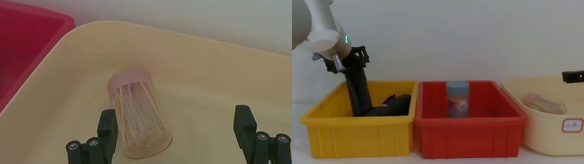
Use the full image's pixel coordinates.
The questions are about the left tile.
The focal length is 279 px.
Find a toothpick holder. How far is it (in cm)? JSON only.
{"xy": [139, 123], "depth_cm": 25.8}
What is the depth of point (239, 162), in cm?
28.6
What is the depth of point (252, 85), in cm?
32.1
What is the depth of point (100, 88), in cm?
33.3
